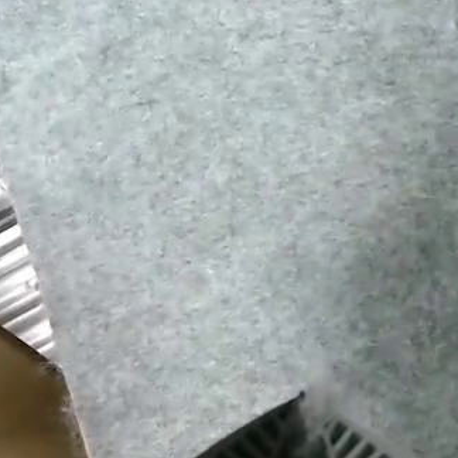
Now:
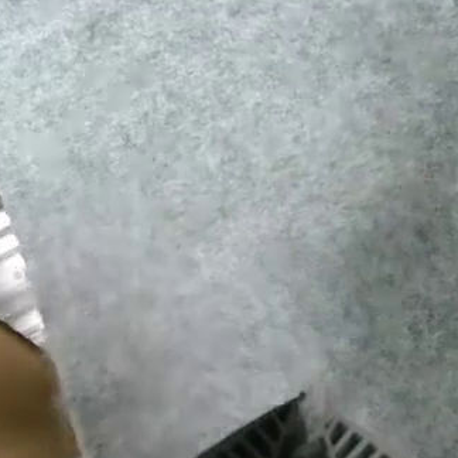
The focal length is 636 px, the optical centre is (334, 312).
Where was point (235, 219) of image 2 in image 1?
[243, 237]
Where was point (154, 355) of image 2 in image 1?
[164, 367]
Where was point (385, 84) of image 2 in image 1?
[389, 105]
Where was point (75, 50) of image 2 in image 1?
[88, 72]
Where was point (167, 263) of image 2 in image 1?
[177, 278]
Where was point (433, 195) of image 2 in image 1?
[435, 213]
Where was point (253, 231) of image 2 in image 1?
[261, 246]
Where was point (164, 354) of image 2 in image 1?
[174, 365]
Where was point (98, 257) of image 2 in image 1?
[110, 272]
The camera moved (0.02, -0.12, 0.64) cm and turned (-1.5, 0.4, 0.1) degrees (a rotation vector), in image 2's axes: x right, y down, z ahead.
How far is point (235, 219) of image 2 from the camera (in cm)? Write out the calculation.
In image 1: (243, 237)
Lens distortion: small
Corrected for the turn = (243, 237) rotated by (1.5, -0.4, -0.1) degrees = (238, 220)
Parallax in x = 238 - 235 = 3 px, too small to triangulate
Estimated depth ≈ 25.0 cm
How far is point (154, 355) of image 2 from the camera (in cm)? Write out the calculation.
In image 1: (164, 367)
Lens distortion: small
Corrected for the turn = (164, 367) rotated by (1.5, -0.4, -0.1) degrees = (160, 351)
Parallax in x = 160 - 154 = 6 px, too small to triangulate
Estimated depth ≈ 23.6 cm
